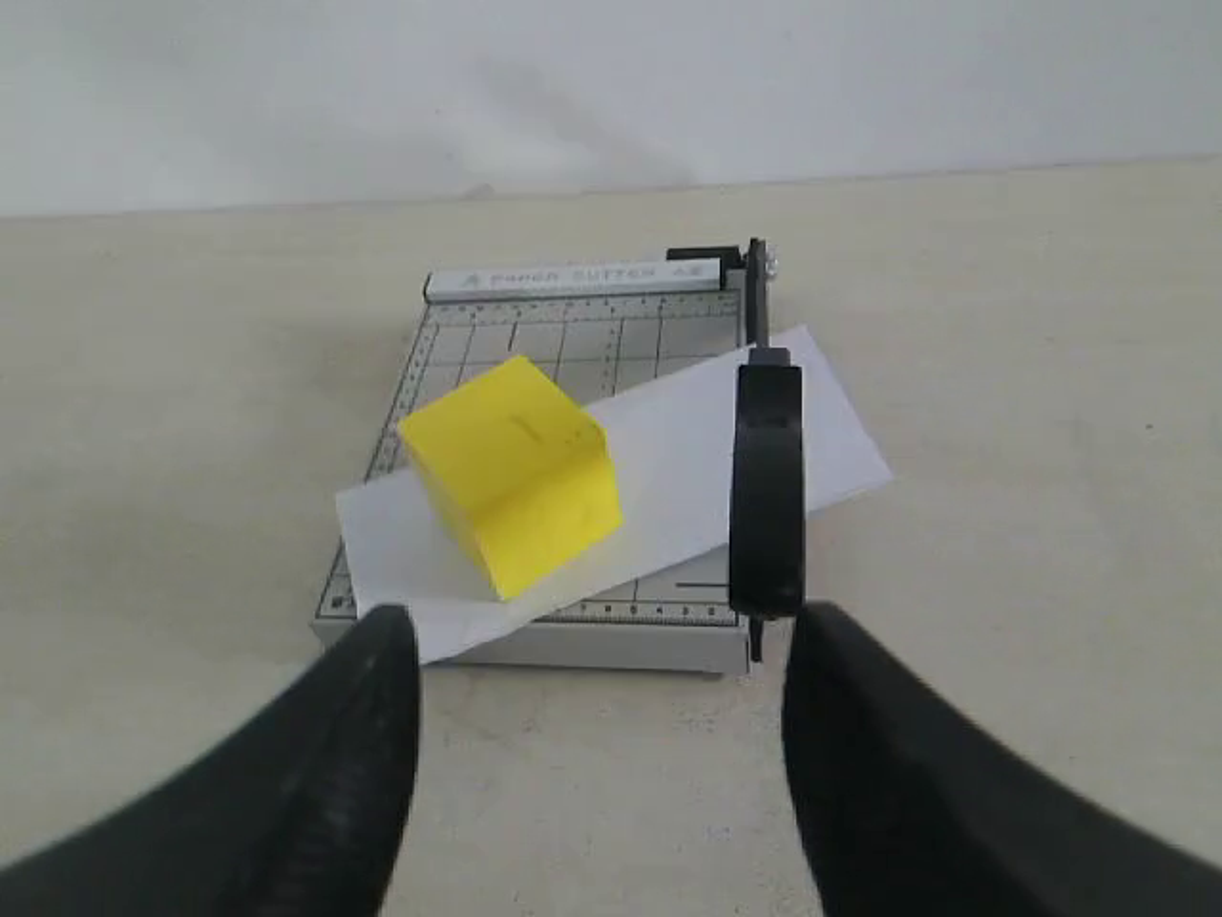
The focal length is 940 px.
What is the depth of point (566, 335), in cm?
48.0
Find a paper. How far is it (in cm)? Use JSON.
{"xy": [669, 428], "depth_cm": 42.2}
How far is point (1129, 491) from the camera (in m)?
0.409
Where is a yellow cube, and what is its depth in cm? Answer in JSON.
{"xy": [510, 459], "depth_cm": 34.6}
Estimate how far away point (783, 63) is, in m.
0.546
